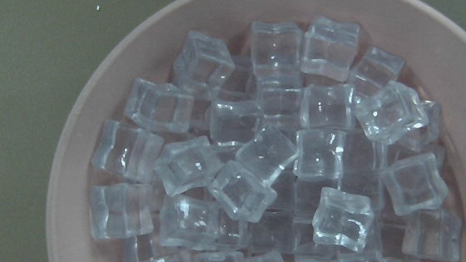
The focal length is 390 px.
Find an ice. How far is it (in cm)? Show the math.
Location: (126, 153)
Edge pixels: (99, 142), (155, 161)
Span in pixels = √((155 - 99)² + (161 - 142)²) = 59 px
Actual span ≈ 2.6 cm
Depth = focal length · actual span / span in pixels = 390 · 2.6 / 59 = 17.2 cm
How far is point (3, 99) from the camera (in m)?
0.268
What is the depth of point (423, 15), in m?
0.162
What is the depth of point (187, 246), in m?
0.185
